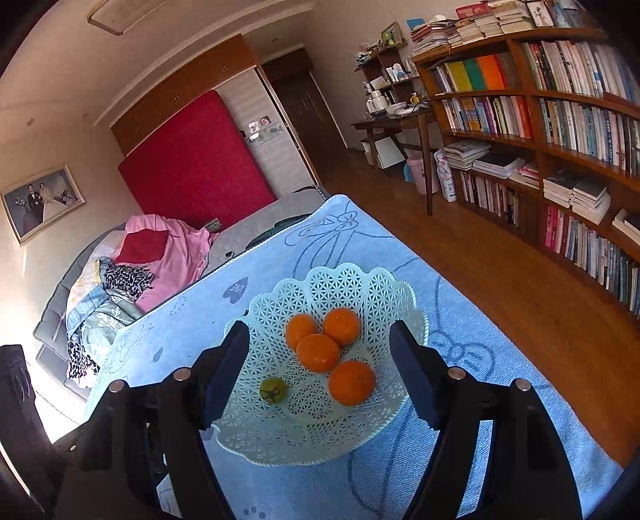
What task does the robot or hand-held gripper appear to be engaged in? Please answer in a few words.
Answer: Handling small round produce
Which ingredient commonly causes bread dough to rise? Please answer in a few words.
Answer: Yeast
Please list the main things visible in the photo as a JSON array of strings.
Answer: ["gripper", "perforated bowl", "round orange produce", "round green produce", "blue cloth", "sofa", "clothes", "framed picture", "bookshelf", "books", "desk", "wooden floor"]
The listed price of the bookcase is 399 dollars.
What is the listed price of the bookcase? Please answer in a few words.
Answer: 399 dollars
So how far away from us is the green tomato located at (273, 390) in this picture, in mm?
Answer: approximately 212 mm
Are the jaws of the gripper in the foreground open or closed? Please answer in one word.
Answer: Open
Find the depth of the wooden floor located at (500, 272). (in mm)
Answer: approximately 1008 mm
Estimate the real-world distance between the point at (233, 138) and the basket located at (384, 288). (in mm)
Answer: approximately 3049 mm
